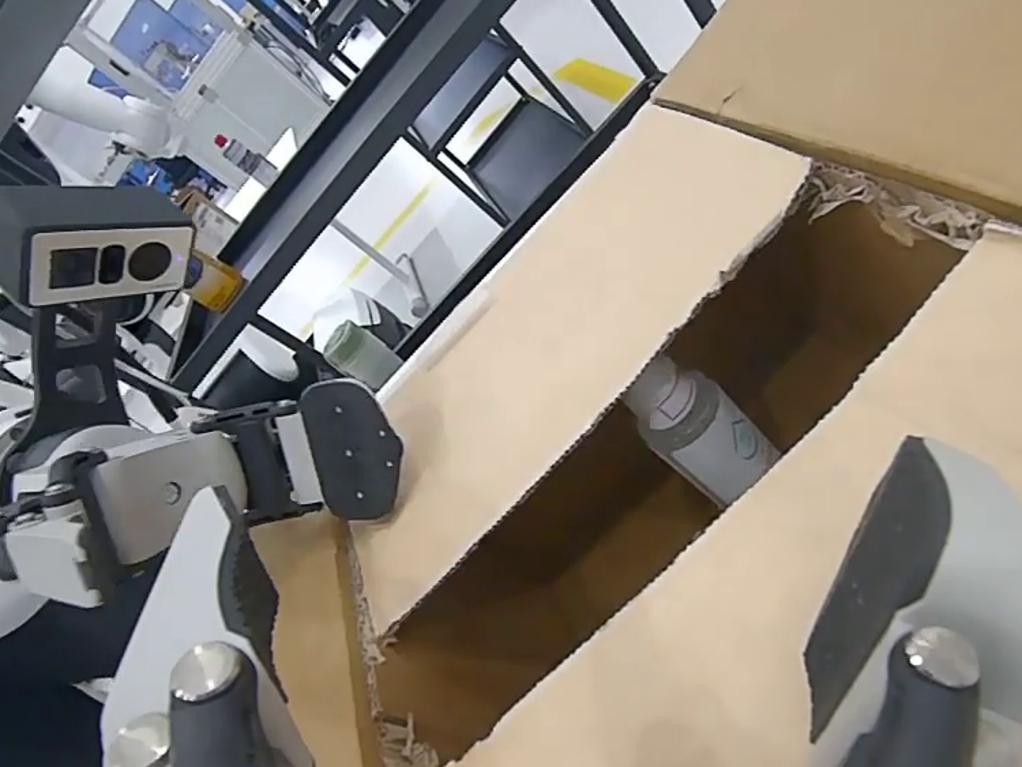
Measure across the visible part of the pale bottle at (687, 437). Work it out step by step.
Real span: about 3.7 cm
Edge pixels: (665, 460), (729, 396)
Apparent span = sqrt((729 - 665)^2 + (460 - 396)^2) = 91 px
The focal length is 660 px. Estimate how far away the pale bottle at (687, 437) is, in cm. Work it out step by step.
Depth = focal length * real span / apparent span = 660 * 3.7 / 91 = 26.8 cm
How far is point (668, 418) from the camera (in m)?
0.255
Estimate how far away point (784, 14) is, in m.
0.232
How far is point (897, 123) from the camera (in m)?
0.172
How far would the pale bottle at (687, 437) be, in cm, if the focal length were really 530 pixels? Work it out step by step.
Depth = focal length * real span / apparent span = 530 * 3.7 / 91 = 21.5 cm
